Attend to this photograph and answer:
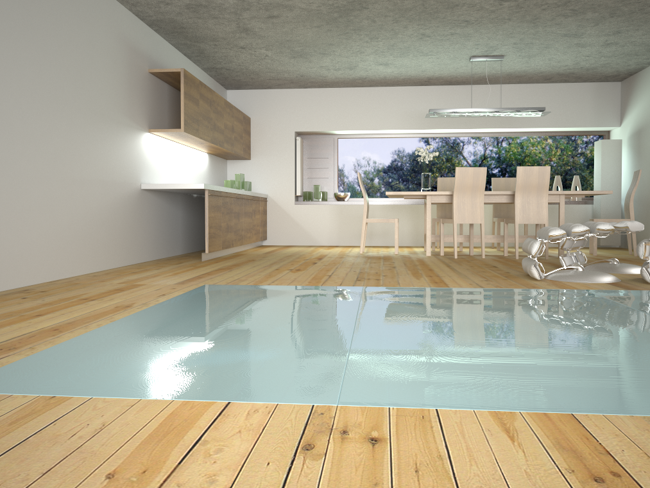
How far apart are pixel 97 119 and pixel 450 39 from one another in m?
3.86

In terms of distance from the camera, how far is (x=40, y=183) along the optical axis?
4030 mm

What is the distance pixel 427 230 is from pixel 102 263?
143 inches

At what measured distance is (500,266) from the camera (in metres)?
5.43

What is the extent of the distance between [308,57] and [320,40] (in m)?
0.72

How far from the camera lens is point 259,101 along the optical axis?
888cm

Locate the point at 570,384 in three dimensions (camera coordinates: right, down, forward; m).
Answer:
(0.72, 0.41, 1.67)

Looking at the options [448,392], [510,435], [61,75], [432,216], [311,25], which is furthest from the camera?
[432,216]

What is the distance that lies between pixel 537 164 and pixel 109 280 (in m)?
7.01

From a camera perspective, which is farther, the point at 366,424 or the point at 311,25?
the point at 311,25

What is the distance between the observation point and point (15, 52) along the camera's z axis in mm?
3722

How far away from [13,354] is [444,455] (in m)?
1.58

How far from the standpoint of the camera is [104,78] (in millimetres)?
4949

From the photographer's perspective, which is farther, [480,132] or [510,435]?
[480,132]

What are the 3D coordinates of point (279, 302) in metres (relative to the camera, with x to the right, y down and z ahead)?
(-0.26, 0.33, 3.21)

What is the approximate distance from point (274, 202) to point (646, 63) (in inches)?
216

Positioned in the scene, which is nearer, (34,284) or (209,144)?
(34,284)

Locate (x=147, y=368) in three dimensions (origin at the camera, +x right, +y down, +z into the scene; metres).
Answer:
(-0.57, 0.40, 1.84)

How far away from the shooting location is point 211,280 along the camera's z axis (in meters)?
4.26

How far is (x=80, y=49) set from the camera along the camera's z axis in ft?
14.9

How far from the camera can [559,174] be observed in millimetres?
8916

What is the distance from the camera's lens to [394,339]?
7.42ft

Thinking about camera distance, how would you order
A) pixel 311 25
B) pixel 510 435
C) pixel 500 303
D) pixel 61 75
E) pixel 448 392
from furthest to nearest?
pixel 311 25
pixel 61 75
pixel 500 303
pixel 448 392
pixel 510 435
